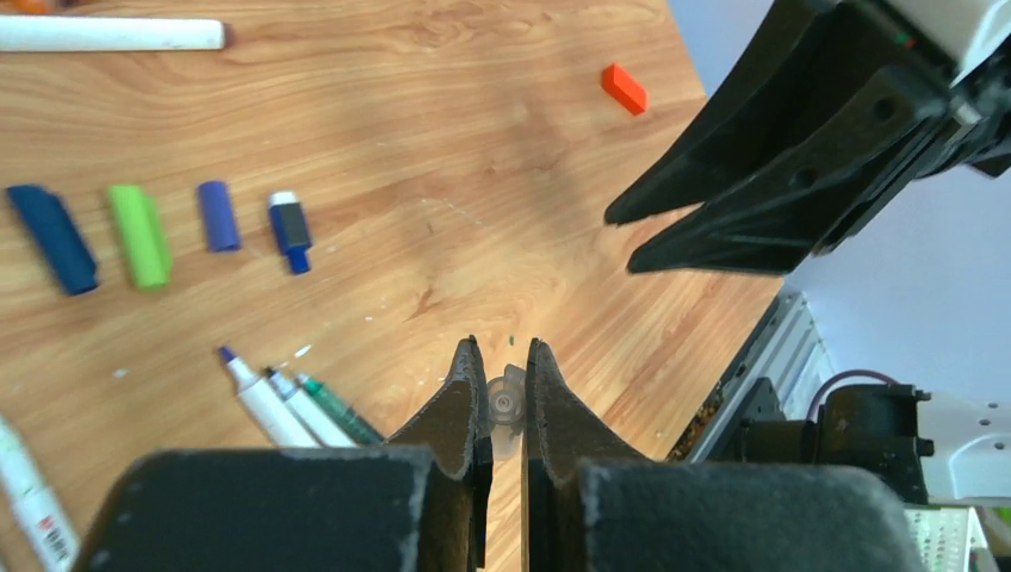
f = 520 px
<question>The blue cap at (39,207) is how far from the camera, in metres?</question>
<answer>0.183 metres</answer>
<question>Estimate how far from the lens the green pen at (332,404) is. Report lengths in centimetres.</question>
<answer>24.1 centimetres</answer>
